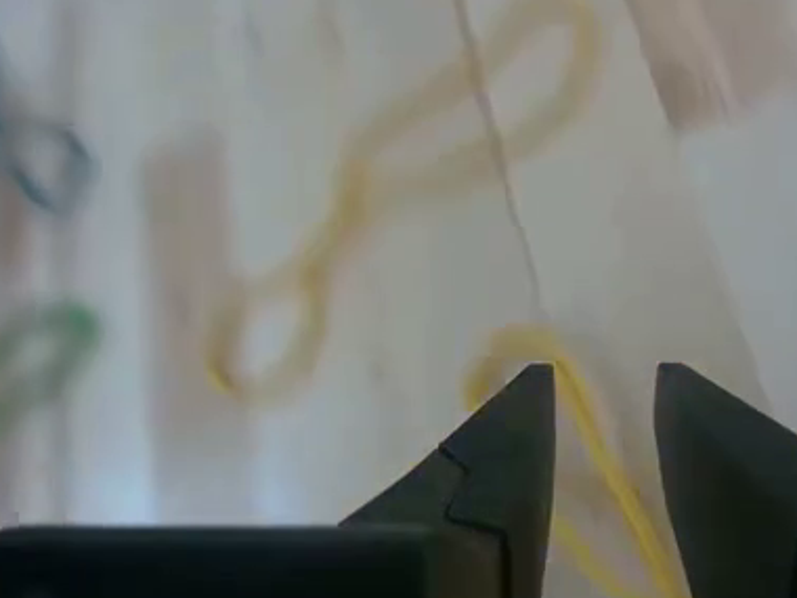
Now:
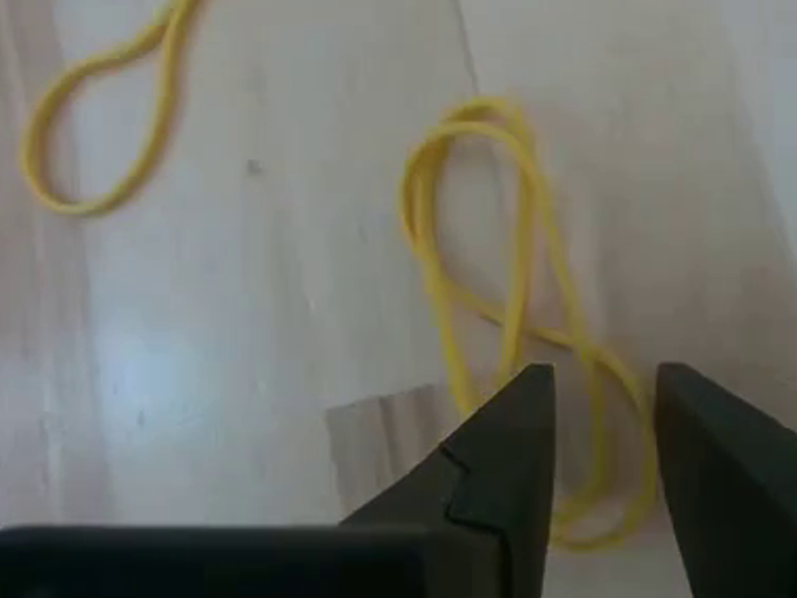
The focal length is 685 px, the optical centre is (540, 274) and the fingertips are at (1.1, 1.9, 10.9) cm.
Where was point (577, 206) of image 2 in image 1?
[607, 392]
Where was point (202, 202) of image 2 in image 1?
[337, 392]
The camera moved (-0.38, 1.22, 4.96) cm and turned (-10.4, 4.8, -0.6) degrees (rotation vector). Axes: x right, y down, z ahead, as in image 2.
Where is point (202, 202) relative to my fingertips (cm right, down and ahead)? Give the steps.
In image 1: (337, 392)
Lens distortion: small
Corrected for the turn = (337, 392) rotated by (10.4, -4.8, 0.6) degrees = (276, 266)
Disparity in x = 276 - 202 = 74 px
Pixels from centre = 276 - 540 = -264 px
Depth = (focal length * move right - pixels from centre * move ahead) / disparity = (685 * (-0.38) - (-264) * 4.96) / 74 = (-260.3 - (-1309.44)) / 74 = 1049.14 / 74 = 14.2 cm
Right of the camera = (x - centre x) * depth / focal length = (202 - 540) * 14.2 / 685 = -7.0 cm
Down from the camera = (y - centre y) * depth / focal length = (202 - 274) * 14.2 / 685 = -1.5 cm
From the fingertips = (right, down, depth) - fingertips = (-7.0, -1.5, 14.2) - (1.1, 1.9, 10.9) = (-8.1, -3.4, 3.3) cm
Would the fingertips close on that exact spot? no
